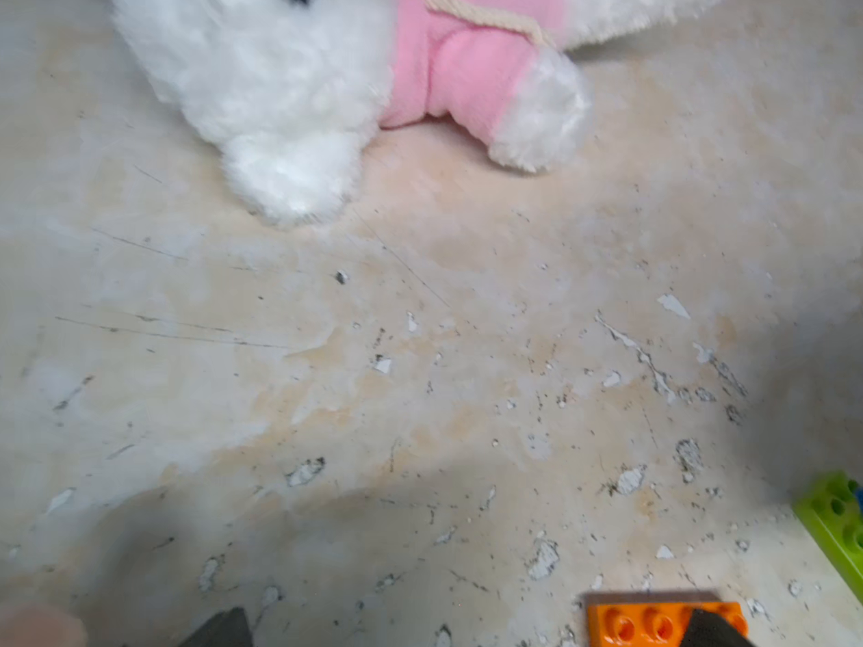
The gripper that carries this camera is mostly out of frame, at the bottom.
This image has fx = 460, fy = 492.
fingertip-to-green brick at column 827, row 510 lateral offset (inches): 6.4 to the right
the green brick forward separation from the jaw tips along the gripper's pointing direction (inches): 3.9
